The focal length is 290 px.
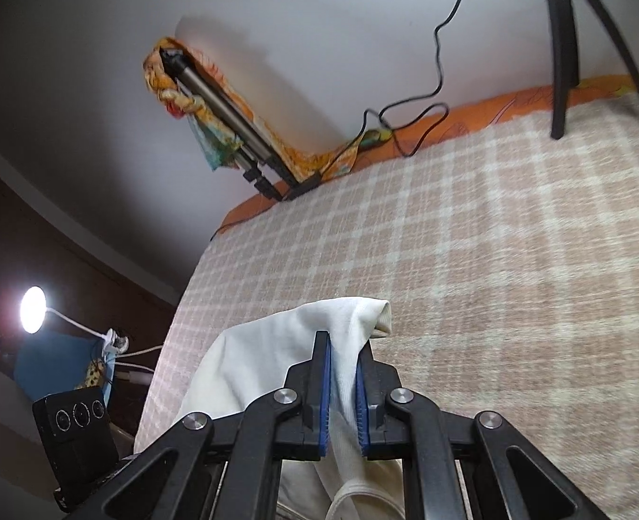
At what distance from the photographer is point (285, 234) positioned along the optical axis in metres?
0.390

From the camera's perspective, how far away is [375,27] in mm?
248

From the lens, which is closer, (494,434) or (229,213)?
(494,434)

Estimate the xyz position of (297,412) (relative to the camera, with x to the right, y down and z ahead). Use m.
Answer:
(-0.007, 0.042, 0.073)

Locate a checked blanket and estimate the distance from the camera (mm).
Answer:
(499,266), 172 mm

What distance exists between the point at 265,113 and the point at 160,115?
24.1 cm

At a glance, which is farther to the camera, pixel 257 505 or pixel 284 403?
pixel 284 403

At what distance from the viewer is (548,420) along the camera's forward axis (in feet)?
0.330

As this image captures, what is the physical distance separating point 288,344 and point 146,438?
0.459m

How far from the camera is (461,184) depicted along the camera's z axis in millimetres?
235

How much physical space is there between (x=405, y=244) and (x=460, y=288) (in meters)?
0.070

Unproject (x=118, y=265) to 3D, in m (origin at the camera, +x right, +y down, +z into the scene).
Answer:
(-1.179, 0.032, 1.407)

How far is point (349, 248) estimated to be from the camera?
28.9cm

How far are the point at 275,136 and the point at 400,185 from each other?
223 mm

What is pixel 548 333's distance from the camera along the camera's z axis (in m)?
0.127

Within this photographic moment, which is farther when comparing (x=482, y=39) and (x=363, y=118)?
(x=363, y=118)

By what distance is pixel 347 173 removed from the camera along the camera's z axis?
1.244 ft

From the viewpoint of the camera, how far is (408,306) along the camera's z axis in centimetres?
20.8
